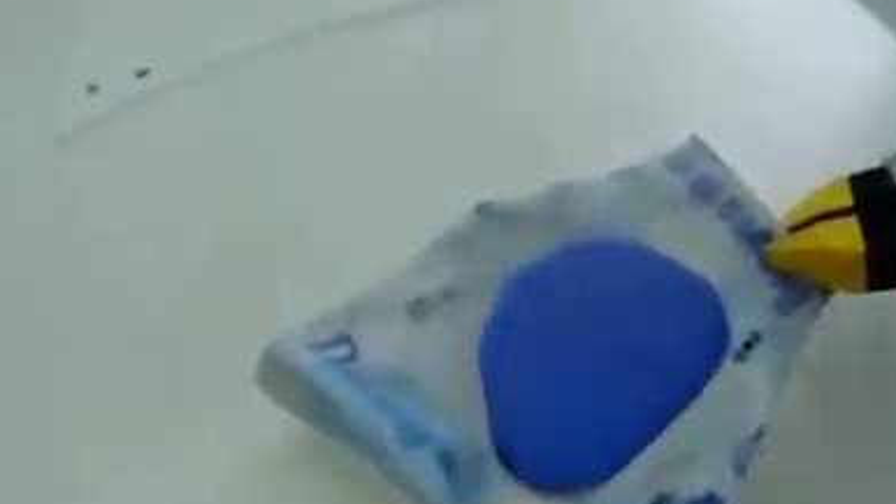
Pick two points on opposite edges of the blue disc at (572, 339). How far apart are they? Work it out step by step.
Actual size ~ 7.4 cm
Endpoints: (508, 275), (661, 428)
Apparent size = sqrt((661 - 508)**2 + (428 - 275)**2) = 216 px
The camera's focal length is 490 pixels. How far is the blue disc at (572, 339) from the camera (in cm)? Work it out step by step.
Distance = focal length * actual size / apparent size = 490 * 7.4 / 216 = 16.8 cm
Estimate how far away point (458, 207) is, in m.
0.192
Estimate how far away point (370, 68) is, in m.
0.228
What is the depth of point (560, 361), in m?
0.154
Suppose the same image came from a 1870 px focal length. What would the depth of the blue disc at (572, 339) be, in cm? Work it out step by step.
Distance = focal length * actual size / apparent size = 1870 * 7.4 / 216 = 64.1 cm
